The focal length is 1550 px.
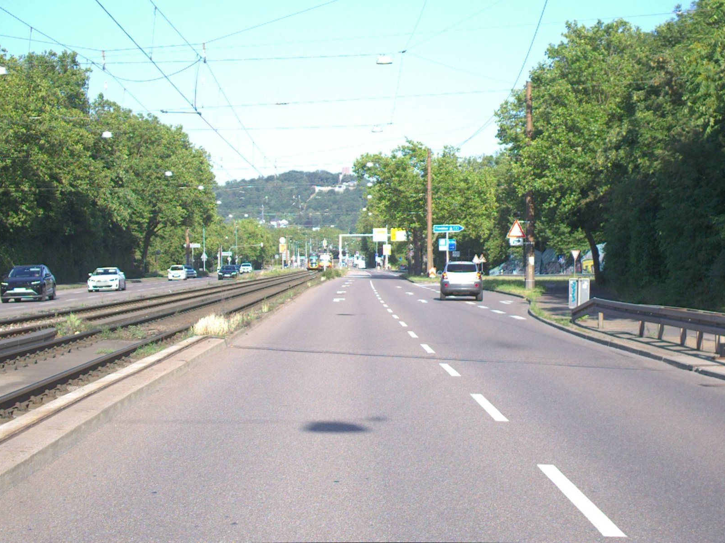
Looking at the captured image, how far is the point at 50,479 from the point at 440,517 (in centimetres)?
275

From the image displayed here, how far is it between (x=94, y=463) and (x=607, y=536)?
412cm

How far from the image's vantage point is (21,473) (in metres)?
9.70

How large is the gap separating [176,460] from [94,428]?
126cm

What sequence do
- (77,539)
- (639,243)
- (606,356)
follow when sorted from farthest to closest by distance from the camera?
1. (639,243)
2. (606,356)
3. (77,539)

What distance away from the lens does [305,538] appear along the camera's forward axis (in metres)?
8.27

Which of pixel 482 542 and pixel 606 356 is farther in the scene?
pixel 606 356

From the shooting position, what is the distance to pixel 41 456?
1035 cm

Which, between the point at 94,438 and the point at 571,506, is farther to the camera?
the point at 94,438

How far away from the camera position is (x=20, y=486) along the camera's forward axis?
957 cm

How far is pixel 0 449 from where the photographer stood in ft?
35.4

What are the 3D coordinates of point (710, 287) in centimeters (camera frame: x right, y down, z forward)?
(943, 44, 4203)

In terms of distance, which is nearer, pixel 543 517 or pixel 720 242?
pixel 543 517

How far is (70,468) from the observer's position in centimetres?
1076

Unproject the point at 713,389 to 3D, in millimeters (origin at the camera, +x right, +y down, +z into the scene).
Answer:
(4353, 1452, 19212)

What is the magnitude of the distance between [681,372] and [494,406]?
289 inches

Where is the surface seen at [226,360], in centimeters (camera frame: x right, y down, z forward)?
(-198, 129, 2256)

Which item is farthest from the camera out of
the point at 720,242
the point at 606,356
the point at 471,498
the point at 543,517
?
the point at 720,242

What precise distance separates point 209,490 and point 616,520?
2.61 meters

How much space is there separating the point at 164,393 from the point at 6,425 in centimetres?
325

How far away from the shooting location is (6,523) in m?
8.61

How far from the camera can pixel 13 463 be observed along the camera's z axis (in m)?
9.93

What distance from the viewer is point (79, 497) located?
374 inches
